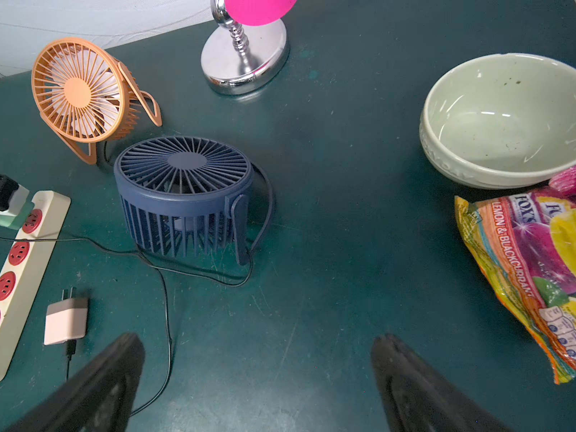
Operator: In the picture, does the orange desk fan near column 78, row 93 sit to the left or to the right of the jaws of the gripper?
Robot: left
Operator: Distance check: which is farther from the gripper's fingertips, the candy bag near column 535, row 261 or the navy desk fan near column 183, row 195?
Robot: candy bag
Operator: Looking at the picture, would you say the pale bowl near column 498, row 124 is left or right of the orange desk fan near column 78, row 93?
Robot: right
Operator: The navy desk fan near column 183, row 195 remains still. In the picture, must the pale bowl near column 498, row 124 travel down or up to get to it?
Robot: down
